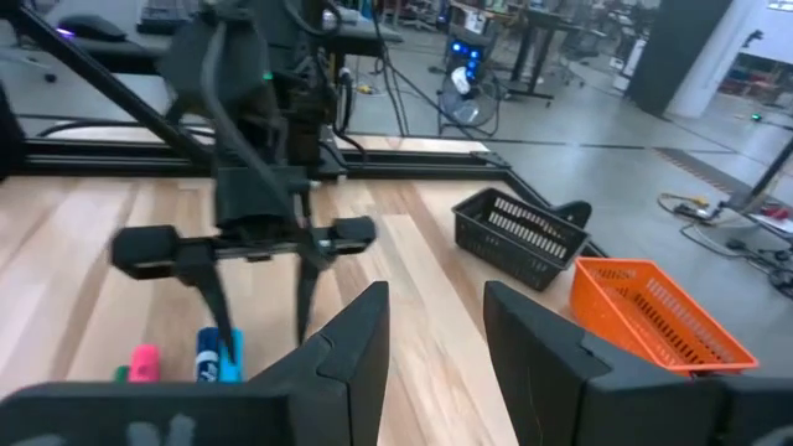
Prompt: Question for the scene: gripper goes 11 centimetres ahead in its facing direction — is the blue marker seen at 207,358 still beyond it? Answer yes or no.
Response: Yes

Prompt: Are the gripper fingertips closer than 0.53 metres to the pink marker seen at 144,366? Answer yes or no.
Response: Yes

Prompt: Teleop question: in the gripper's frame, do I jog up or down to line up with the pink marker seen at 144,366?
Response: Down

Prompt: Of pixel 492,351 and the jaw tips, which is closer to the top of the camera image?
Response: The jaw tips

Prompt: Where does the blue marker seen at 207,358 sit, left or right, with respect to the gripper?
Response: Left

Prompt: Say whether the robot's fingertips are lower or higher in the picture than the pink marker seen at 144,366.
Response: Higher

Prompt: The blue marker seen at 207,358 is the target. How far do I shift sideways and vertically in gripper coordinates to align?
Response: 16.1 centimetres to the left / 15.4 centimetres down

